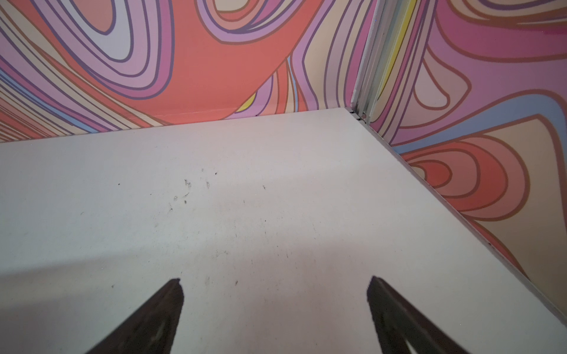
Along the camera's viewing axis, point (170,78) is 36.0cm out.
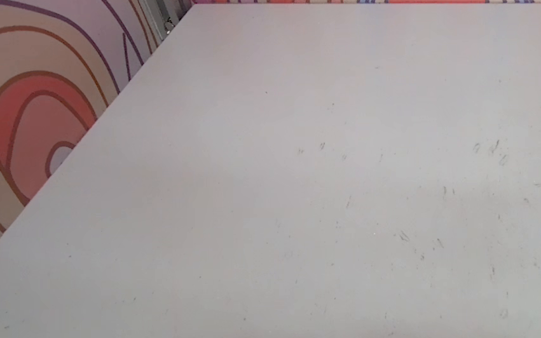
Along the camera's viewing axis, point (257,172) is 27.0cm out.
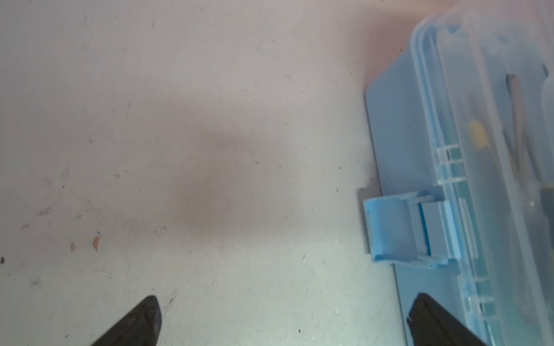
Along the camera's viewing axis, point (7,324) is 14.8cm out.
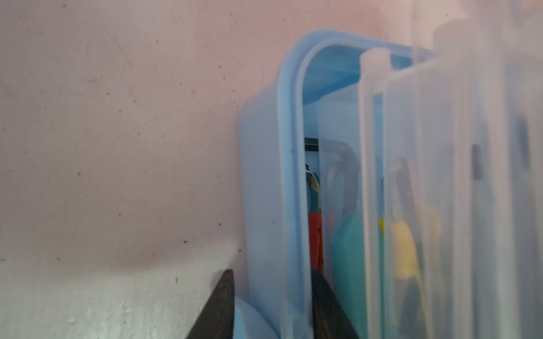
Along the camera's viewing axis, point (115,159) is 11.5cm out.
